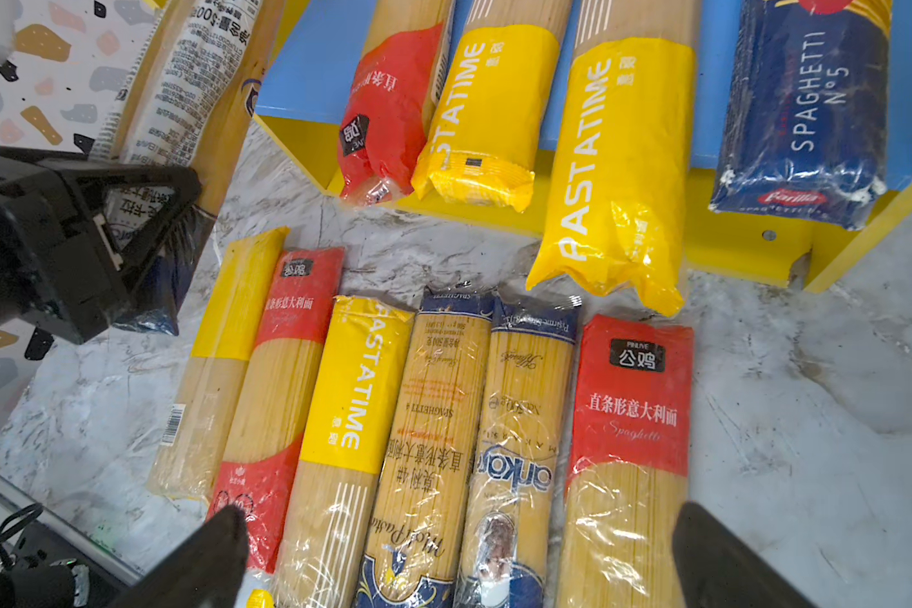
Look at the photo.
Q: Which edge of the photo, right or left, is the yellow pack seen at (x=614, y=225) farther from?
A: left
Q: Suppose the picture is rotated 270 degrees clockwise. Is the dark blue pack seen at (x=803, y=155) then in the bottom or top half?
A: top
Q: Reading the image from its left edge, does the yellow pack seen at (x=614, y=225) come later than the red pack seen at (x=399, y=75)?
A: yes
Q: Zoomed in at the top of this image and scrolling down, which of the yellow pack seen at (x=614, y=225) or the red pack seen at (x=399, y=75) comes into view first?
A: the red pack
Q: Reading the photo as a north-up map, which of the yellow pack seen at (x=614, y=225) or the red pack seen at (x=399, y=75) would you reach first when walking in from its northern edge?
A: the red pack
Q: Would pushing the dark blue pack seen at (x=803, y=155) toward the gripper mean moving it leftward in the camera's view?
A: yes
